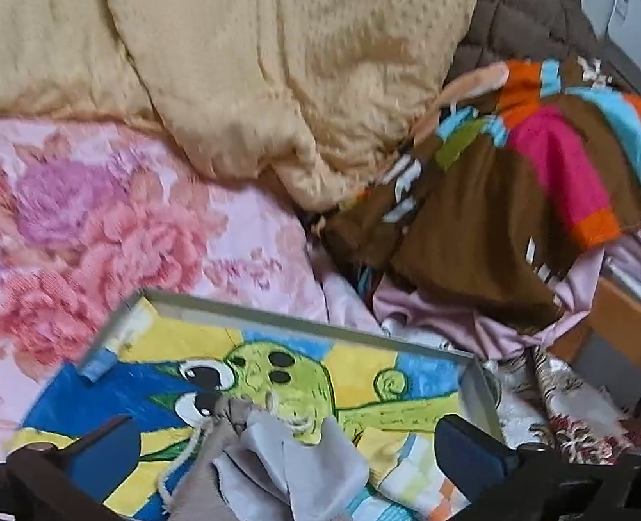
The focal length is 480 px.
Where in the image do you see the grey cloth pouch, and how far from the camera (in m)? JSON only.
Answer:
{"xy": [276, 479], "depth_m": 0.256}

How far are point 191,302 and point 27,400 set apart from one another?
19.6 cm

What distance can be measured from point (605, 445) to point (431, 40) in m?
0.568

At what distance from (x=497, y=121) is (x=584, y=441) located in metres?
0.377

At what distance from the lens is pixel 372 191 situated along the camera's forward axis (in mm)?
584

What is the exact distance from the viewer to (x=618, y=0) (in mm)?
1161

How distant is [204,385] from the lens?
1.341ft

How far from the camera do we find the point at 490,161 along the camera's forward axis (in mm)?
534

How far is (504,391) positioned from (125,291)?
41.3cm

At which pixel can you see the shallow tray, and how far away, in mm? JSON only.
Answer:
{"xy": [478, 386], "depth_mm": 450}

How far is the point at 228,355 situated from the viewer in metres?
0.449

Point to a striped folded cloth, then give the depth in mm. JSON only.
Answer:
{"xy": [410, 495], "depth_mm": 276}

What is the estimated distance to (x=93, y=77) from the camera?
54.9 centimetres

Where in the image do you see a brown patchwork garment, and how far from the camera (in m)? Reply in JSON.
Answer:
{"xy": [526, 190], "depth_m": 0.494}

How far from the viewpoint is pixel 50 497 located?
0.068m

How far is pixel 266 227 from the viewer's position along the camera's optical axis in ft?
2.046

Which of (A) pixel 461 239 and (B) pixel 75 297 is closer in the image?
(B) pixel 75 297

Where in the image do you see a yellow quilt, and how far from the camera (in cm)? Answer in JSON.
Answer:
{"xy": [218, 24], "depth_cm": 72.6}

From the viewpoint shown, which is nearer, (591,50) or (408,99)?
(408,99)

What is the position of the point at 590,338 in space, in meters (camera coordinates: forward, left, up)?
(0.513, -0.331, -0.086)

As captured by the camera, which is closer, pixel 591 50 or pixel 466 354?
pixel 466 354

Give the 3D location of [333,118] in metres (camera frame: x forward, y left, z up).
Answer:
(0.664, -0.020, 0.203)
